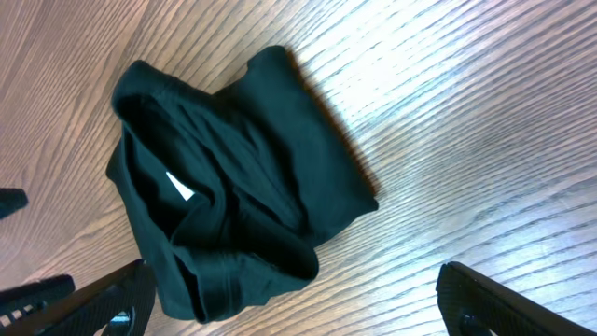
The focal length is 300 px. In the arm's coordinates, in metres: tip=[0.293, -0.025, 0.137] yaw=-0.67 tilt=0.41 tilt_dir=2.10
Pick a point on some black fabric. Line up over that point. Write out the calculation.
Black fabric: at (245, 143)
Going straight down, the gripper lands at: (370, 162)
Offset right in the image ≈ -0.070 m
Offset up in the image ≈ 0.020 m
Image right, in the arm's axes = (cos(yaw), sin(yaw)) = (cos(-0.67), sin(-0.67)) = (0.784, -0.621)
Image up, in the arm's axes = (-sin(yaw), cos(yaw)) = (0.621, 0.784)
Move = offset right × image right + offset up × image up = -0.070 × (0.784, -0.621) + 0.020 × (0.621, 0.784) = (-0.042, 0.059) m
New position = tip + move = (0.293, -0.025) + (-0.042, 0.059) = (0.251, 0.034) m
Length of the move = √((-0.042)² + 0.059²) = 0.072 m
Lined up before the move (within 0.02 m)? 0.072 ≥ 0.02, so no
